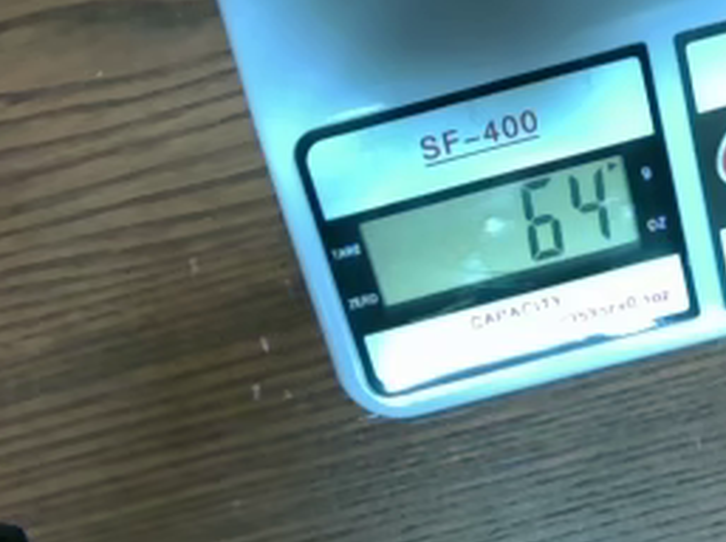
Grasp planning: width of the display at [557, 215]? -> 1.7 centimetres
